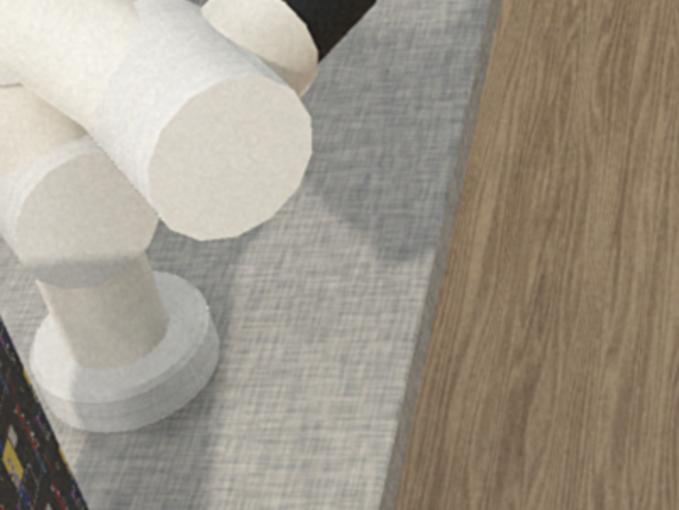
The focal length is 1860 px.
Between the point at (148, 307) and the point at (612, 505), what's the distance? Give it in cm. Answer: 117.4 centimetres
Between the point at (61, 341) and the point at (617, 151), what's the distance? Give it in cm. Answer: 161.7 centimetres
Between the point at (168, 302) and the point at (287, 80), what's the distance? Give it in cm. Answer: 28.2 centimetres
checking depth order, the point at (617, 151) or the point at (168, 302) nearer the camera? Answer: the point at (168, 302)
What depth does the camera see the point at (165, 371) at? Give it in cm. Answer: 115.8 centimetres
At what distance from the camera does the point at (612, 505) appear? Give it in cm. Answer: 221.5 centimetres
Tell me the distance from the viewpoint to the point at (287, 80). Give it in cm. Answer: 96.5 centimetres
